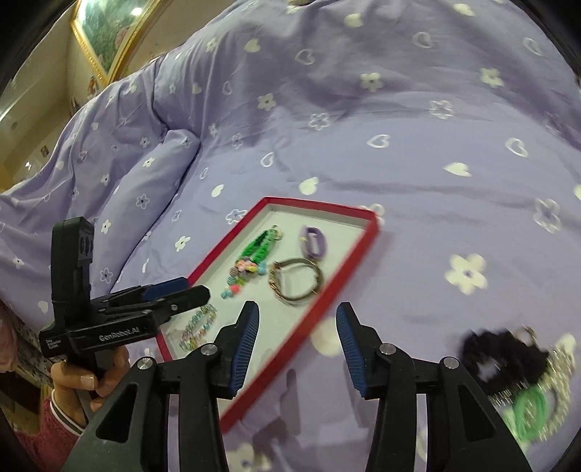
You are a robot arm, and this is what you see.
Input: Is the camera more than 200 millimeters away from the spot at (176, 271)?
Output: yes
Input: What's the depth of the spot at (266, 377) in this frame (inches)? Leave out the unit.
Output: 6.8
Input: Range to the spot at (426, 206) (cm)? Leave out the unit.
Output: 22.8
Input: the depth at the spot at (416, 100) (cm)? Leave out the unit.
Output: 29.2
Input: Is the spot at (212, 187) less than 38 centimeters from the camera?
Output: no
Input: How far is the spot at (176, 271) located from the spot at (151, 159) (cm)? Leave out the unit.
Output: 44.7
